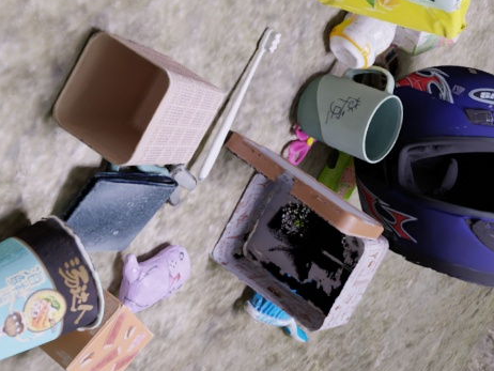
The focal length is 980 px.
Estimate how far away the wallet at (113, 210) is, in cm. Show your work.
Edge pixels: (156, 173), (88, 251)
Real size ≈ 9.9 cm
Size in the image = √((156 − 88)² + (251 − 173)²) = 103 px
Depth = focal length × real size ÷ size in the image = 980 × 9.9 ÷ 103 = 94.2 cm
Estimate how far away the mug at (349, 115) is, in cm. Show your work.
Edge pixels: (294, 113), (403, 113)
Real size ≈ 13.1 cm
Size in the image = 403 − 294 = 109 px
Depth = focal length × real size ÷ size in the image = 980 × 13.1 ÷ 109 = 117.8 cm
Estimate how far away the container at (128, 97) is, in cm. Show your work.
Edge pixels: (69, 73), (199, 145)
Real size ≈ 12.9 cm
Size in the image = √((199 − 69)² + (145 − 73)²) = 149 px
Depth = focal length × real size ÷ size in the image = 980 × 12.9 ÷ 149 = 84.8 cm
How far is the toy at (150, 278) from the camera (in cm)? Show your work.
Edge pixels: (121, 274), (190, 274)
Real size ≈ 7.5 cm
Size in the image = 190 − 121 = 69 px
Depth = focal length × real size ÷ size in the image = 980 × 7.5 ÷ 69 = 106.5 cm
